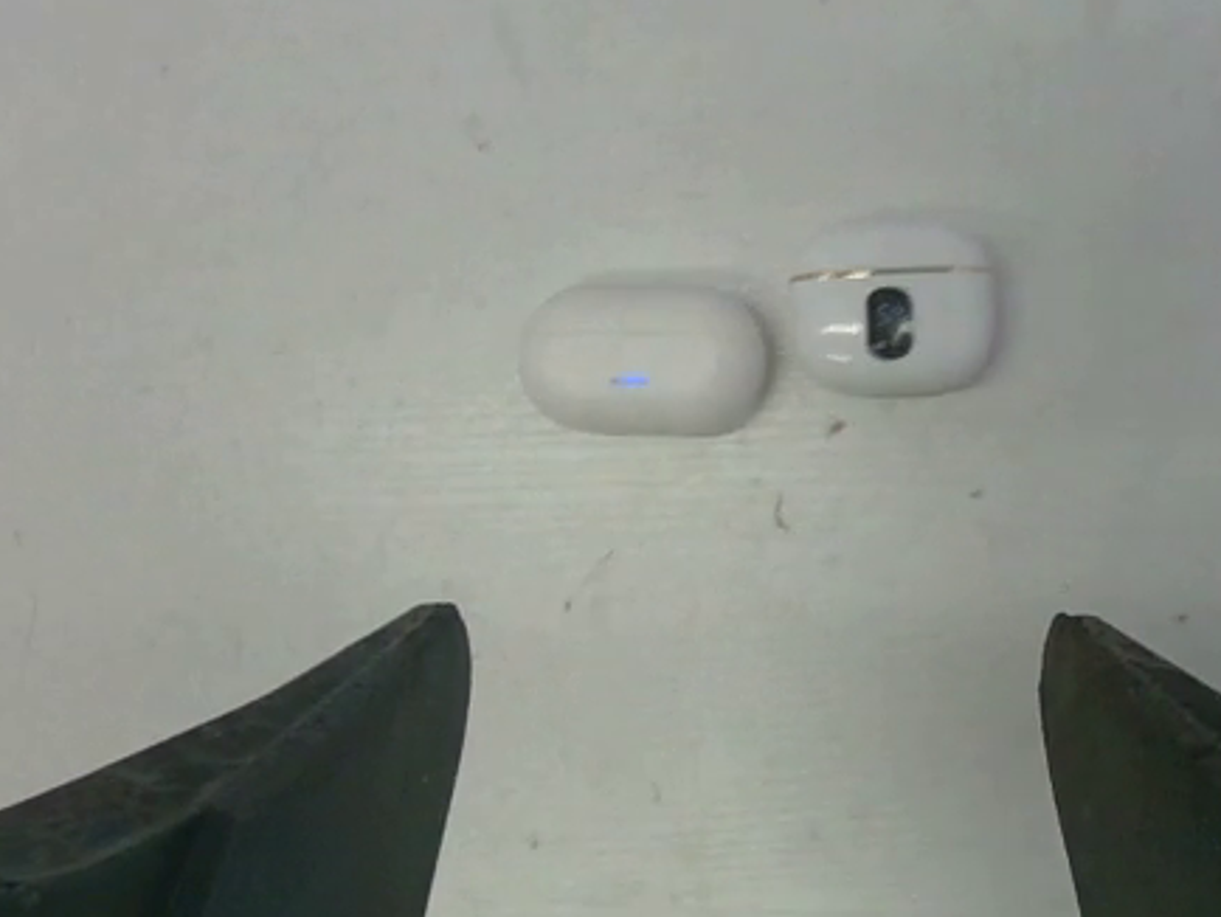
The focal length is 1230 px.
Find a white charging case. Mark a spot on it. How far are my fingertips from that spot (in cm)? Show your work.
Where the fingertips would meet: pixel (751, 637), depth ≈ 14.9 cm
White charging case: pixel (640, 350), depth ≈ 33.9 cm
Forward = object depth - fingertip depth = 33.9 - 14.9 = 19.0 cm
Right of the fingertips ≈ -3.5 cm
Down from the fingertips ≈ -5.6 cm
Distance = √(forward² + right² + down²) = √(19.0² + (-3.5)² + (-5.6)²) = 20.1 cm
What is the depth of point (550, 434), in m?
0.354
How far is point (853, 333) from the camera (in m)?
0.319
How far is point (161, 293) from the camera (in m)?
0.369
